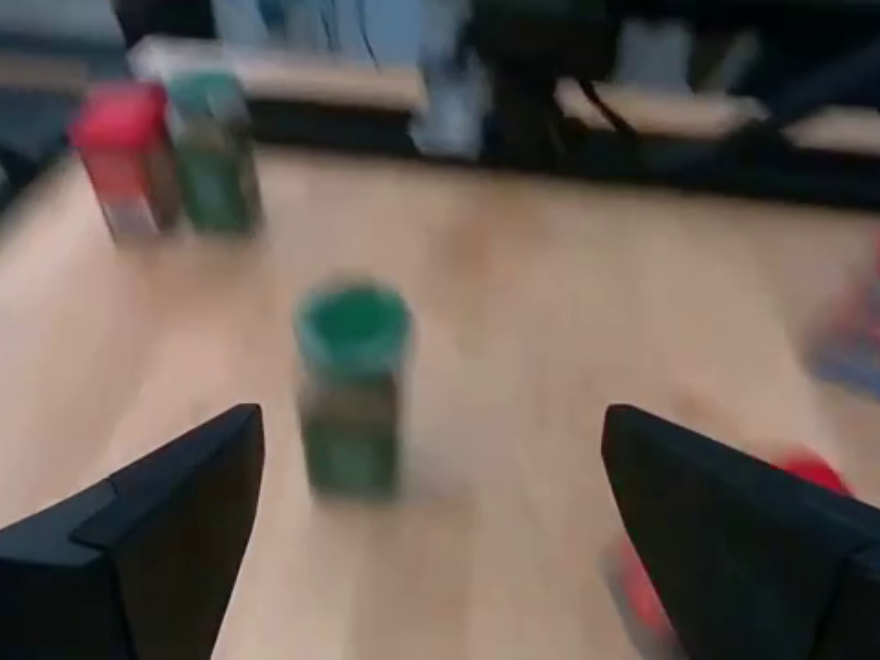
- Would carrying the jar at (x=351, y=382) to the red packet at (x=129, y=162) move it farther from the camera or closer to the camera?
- Farther
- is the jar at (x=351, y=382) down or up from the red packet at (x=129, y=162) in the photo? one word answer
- Down
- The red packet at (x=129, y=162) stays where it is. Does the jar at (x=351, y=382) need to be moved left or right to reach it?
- Left
